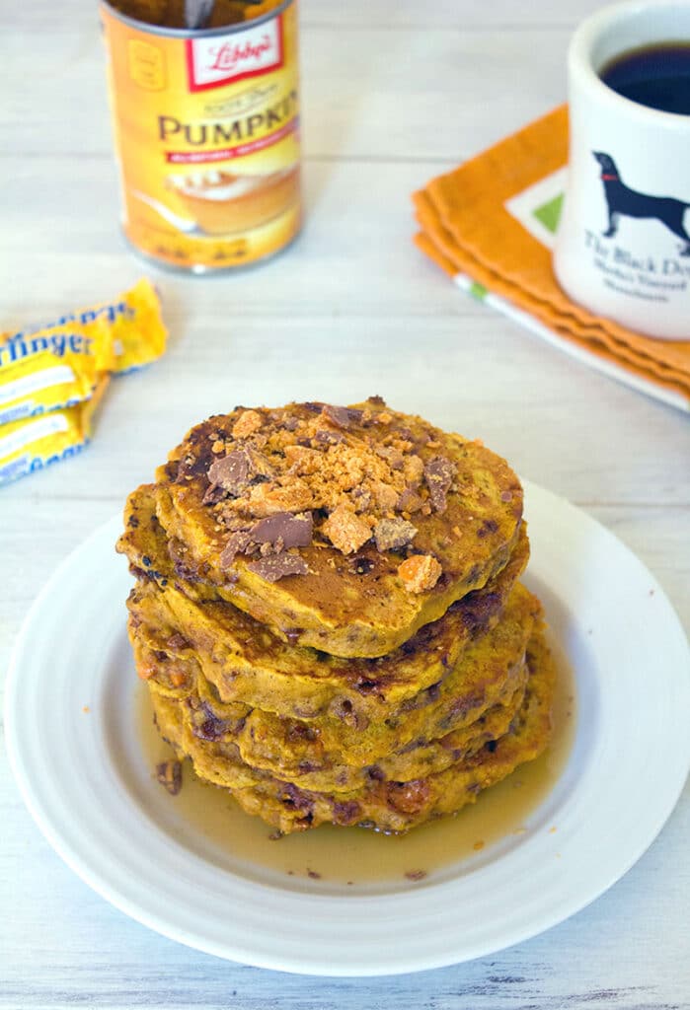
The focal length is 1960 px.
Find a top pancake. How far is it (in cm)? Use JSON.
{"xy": [339, 521], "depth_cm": 56.7}
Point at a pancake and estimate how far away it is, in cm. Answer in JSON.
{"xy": [280, 661], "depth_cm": 55.8}
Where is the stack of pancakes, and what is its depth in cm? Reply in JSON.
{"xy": [340, 615], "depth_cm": 54.8}
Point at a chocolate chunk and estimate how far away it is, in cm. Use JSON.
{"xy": [240, 469], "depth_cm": 58.2}
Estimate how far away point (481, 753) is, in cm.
61.4
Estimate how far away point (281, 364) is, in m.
0.81
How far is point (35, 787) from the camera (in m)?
0.58
